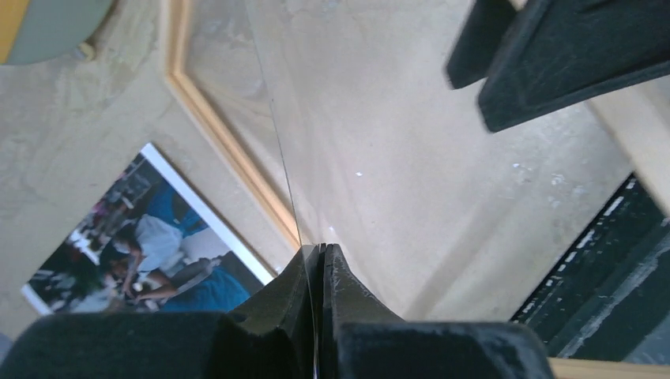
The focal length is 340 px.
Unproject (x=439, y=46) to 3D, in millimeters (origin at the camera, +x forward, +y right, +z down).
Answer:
(348, 103, -150)

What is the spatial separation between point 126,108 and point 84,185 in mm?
119

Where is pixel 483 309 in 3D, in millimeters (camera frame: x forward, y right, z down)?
(382, 162, 132)

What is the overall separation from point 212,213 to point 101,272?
18.3 cm

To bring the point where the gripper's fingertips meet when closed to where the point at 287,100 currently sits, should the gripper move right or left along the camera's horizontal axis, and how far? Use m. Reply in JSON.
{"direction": "left", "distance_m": 0.051}

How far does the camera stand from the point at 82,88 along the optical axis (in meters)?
0.414

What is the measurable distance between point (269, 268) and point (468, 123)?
281 mm

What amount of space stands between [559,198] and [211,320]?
402 mm

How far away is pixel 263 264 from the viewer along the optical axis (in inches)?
16.22

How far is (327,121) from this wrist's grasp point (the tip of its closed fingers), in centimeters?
25.1

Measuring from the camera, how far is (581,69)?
93 mm

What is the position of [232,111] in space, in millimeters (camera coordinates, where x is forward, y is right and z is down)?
(390, -124, -93)

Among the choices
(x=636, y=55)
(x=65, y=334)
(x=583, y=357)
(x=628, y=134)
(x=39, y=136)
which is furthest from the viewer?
(x=39, y=136)

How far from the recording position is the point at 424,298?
389 millimetres

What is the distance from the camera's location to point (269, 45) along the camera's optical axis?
1.225 feet

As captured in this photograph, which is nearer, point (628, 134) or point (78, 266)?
point (628, 134)

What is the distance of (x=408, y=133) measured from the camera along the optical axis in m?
0.366

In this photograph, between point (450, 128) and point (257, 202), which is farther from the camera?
point (257, 202)

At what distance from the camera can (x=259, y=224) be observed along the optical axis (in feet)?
1.331

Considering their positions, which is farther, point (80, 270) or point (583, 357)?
point (80, 270)

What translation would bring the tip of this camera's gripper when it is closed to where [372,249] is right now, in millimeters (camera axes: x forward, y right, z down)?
(242, 45, 40)

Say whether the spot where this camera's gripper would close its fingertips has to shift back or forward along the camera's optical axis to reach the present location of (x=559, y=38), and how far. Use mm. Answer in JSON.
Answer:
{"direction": "back", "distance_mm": 57}

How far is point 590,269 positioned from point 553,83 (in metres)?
0.348

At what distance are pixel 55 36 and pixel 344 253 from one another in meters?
0.382

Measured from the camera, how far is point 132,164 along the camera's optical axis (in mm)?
415

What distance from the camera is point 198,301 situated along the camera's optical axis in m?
0.430

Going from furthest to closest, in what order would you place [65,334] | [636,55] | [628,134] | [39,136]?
[39,136], [628,134], [636,55], [65,334]
